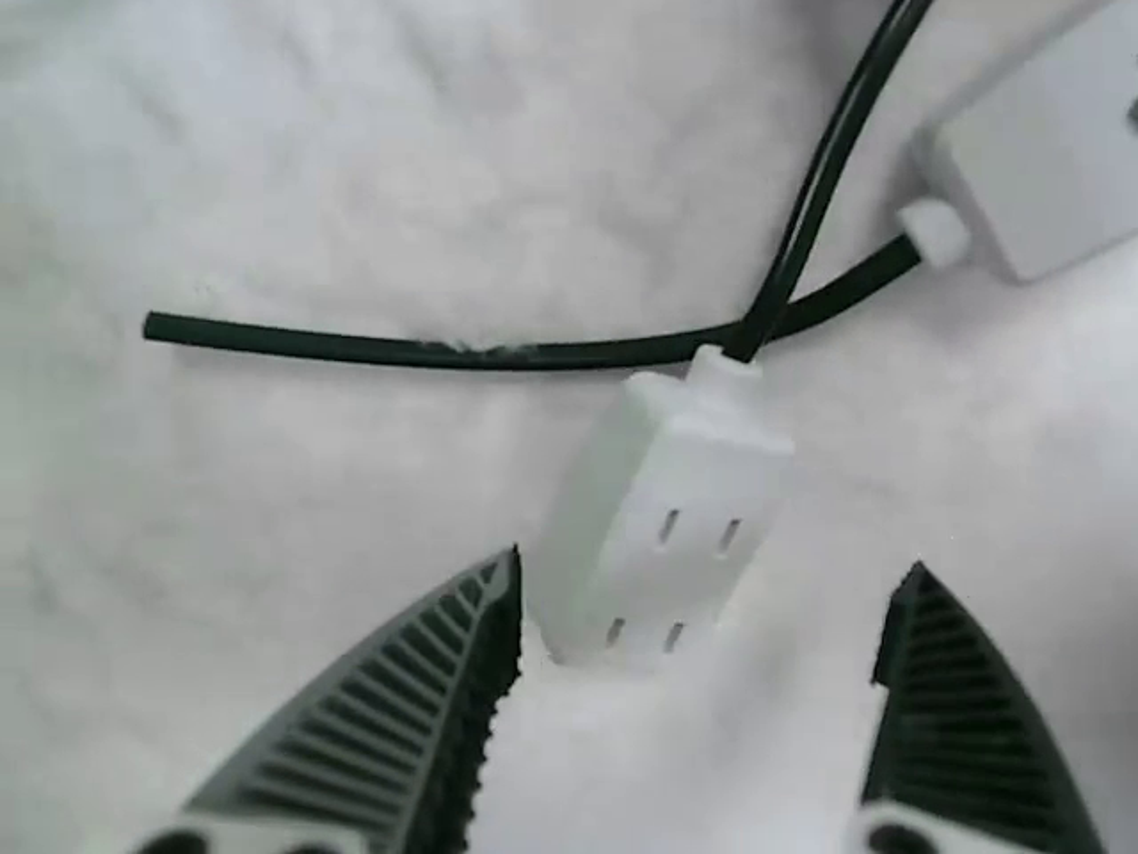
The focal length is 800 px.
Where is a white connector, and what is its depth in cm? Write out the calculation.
Pixel: (665, 502)
Endpoints: (588, 658), (738, 364)
Span in the image = √((738 − 588)² + (658 − 364)²) = 330 px
Physical span ≈ 5.5 cm
Distance = focal length × physical span / span in the image = 800 × 5.5 / 330 = 13.3 cm
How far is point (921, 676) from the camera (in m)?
0.10
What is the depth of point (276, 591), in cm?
16.5
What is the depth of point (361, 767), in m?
0.08
